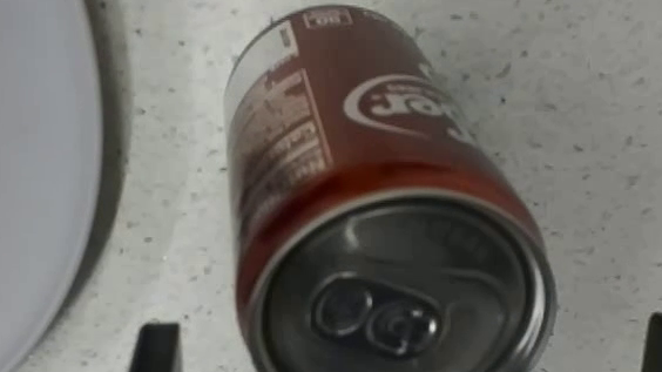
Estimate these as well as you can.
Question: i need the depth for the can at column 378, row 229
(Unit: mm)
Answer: approximately 141 millimeters

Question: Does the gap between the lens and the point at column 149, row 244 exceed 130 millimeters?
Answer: yes

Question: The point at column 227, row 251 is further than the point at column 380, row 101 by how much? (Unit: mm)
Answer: approximately 93 millimeters

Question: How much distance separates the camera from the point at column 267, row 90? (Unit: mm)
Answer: approximately 190 millimeters

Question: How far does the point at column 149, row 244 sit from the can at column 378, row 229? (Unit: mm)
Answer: approximately 130 millimeters

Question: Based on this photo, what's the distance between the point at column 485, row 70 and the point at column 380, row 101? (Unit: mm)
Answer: approximately 85 millimeters

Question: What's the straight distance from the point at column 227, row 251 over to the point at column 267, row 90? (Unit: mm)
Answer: approximately 82 millimeters

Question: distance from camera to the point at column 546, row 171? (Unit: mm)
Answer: approximately 262 millimeters

